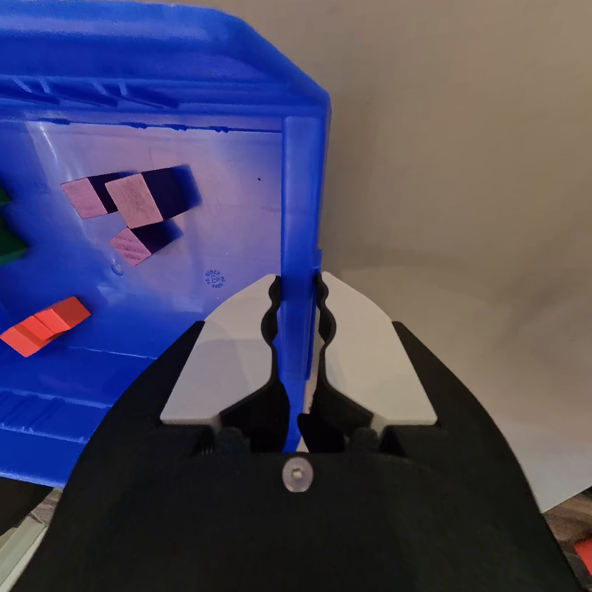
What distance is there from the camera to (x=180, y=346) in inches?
3.27

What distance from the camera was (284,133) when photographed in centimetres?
9.4

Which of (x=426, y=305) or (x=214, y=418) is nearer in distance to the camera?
(x=214, y=418)

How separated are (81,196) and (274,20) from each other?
13.2 cm

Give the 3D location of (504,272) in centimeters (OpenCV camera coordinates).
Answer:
(13.0, -1.4, 15.8)

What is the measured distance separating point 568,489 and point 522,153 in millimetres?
346

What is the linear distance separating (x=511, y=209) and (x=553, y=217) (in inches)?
0.92

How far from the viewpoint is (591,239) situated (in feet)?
0.465

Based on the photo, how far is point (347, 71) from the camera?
121 millimetres

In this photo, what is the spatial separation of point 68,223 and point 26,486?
1.065m

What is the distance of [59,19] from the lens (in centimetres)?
4.9

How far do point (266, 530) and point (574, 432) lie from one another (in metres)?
0.314

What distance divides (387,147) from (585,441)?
30.6 centimetres

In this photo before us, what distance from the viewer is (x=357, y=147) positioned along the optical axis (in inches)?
5.37

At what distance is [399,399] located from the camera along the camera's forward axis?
6.6 cm

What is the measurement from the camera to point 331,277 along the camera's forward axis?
12.0 centimetres

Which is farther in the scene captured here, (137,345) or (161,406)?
(137,345)

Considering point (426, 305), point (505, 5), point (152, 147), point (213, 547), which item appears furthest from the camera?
point (426, 305)

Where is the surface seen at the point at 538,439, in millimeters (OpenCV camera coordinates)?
(222, 131, 230)

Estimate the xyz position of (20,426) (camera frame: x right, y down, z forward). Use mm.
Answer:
(-199, 94, 186)

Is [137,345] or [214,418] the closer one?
[214,418]

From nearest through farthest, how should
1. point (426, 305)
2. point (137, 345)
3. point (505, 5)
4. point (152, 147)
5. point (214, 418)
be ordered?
1. point (214, 418)
2. point (505, 5)
3. point (152, 147)
4. point (426, 305)
5. point (137, 345)

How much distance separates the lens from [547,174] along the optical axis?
130 millimetres
